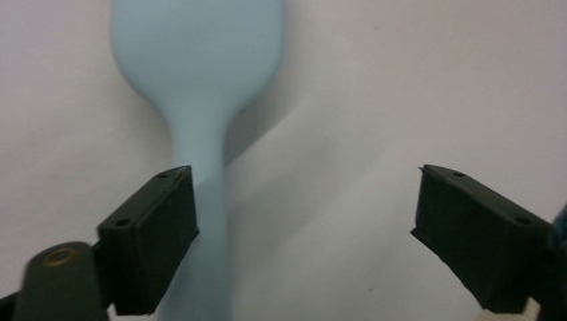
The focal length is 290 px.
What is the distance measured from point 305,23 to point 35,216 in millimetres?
168

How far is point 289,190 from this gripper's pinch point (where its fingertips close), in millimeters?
35

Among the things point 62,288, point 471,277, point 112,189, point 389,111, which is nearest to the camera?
point 62,288

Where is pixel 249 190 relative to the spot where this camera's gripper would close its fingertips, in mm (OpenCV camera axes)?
(-27, 7, 31)

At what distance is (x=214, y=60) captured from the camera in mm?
117

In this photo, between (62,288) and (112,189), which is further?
(112,189)

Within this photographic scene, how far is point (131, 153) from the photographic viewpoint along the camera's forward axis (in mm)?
142

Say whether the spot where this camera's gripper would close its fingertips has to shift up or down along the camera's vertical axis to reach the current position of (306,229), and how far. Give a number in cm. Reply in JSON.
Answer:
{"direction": "down", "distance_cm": 2.7}

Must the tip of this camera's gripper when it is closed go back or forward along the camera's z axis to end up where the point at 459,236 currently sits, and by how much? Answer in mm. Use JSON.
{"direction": "back", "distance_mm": 37}

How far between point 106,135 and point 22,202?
1.82 inches

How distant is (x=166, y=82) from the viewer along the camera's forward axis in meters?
0.116

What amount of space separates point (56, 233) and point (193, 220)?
86 millimetres

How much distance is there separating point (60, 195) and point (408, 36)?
206 mm

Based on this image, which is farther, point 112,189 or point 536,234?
point 112,189

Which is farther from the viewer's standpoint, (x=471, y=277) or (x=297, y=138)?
(x=297, y=138)

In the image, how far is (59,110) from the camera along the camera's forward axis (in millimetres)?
142

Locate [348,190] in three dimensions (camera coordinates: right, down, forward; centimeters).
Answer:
(3.4, 1.6, 15.2)

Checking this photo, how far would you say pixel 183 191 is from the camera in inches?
3.29

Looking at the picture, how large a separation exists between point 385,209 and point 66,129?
6.52 inches

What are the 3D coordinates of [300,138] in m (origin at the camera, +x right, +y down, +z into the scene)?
(0.009, -0.012, 0.154)

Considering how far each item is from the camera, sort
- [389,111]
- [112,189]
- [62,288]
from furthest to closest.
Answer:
[389,111] → [112,189] → [62,288]

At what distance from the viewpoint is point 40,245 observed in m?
0.129

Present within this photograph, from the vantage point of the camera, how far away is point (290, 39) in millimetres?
165

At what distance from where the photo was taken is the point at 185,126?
0.118 meters

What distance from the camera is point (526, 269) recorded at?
6.4cm

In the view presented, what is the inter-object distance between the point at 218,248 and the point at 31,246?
9.7 centimetres

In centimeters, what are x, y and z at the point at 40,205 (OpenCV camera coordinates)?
(-11.1, 2.0, 13.2)
